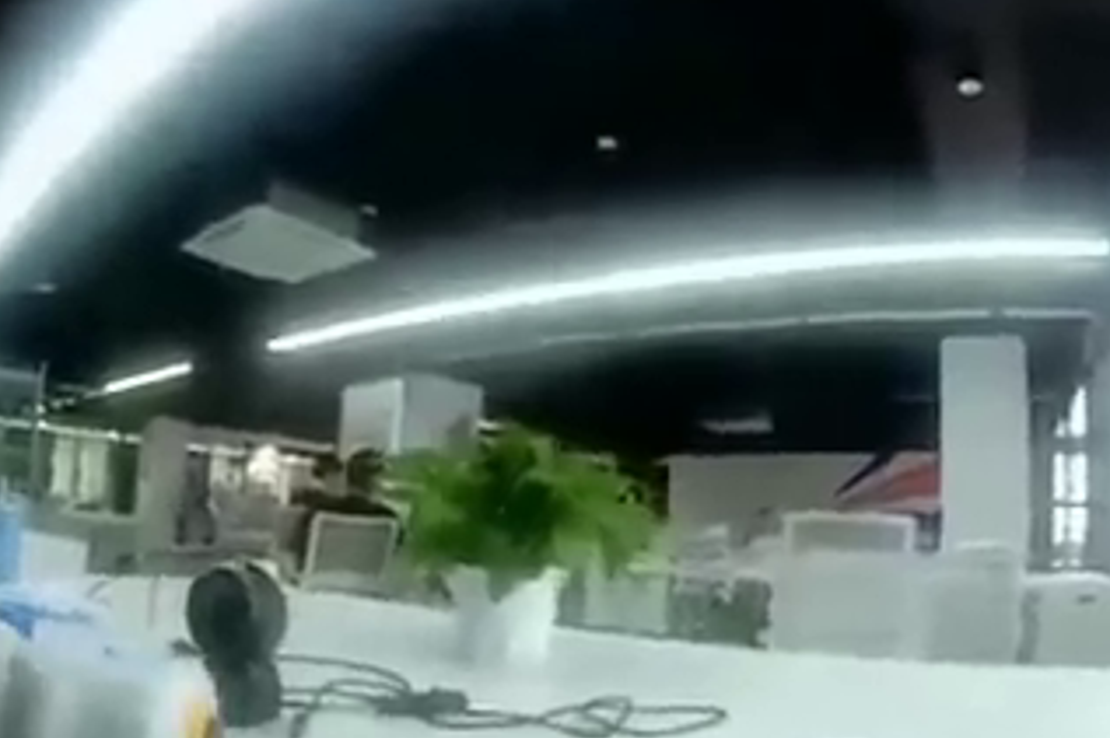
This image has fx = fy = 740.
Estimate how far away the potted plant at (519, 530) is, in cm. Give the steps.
Real span ≈ 27.4 cm
Endpoints: (436, 576), (623, 473)
Span in pixels = √((623 − 436)² + (576 − 473)²) = 213 px
Depth = focal length × real span / span in pixels = 740 × 27.4 / 213 = 95.2 cm
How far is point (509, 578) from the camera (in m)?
0.898
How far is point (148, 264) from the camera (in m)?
3.578
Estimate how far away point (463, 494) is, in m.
0.878
